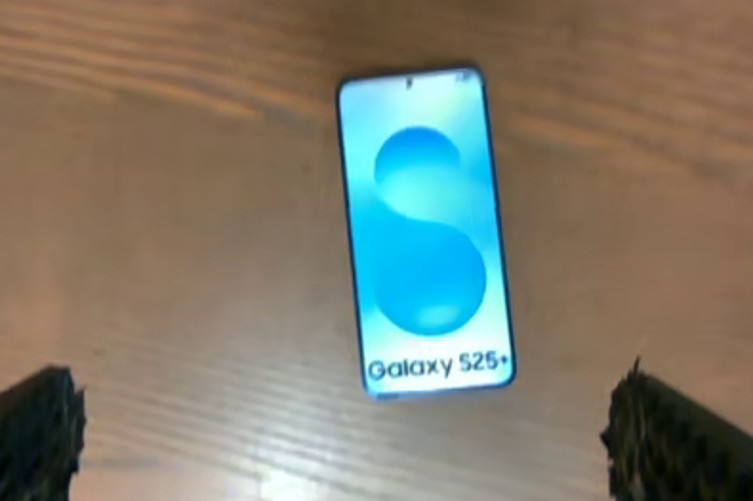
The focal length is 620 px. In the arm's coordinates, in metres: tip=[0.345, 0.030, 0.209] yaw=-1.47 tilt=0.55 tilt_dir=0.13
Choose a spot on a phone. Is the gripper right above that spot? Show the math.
Phone: at (429, 239)
Spot straight below the gripper: (355, 294)
Gap right in the picture ≈ 0.037 m
Gap up in the picture ≈ 0.027 m
Picture right, in the arm's axes = (cos(yaw), sin(yaw)) = (cos(-1.47), sin(-1.47)) = (0.101, -0.995)
Picture up, in the arm's axes = (-sin(yaw), cos(yaw)) = (0.995, 0.101)
Move = gap right × picture right + gap up × picture up = 0.037 × (0.101, -0.995) + 0.027 × (0.995, 0.101) = (0.031, -0.034) m
Target = tip + move = (0.345, 0.030) + (0.031, -0.034) = (0.376, -0.004) m
Length of the move = √(0.031² + (-0.034)²) = 0.046 m
Lined up (within 0.02 m)? 0.046 ≥ 0.02, so no
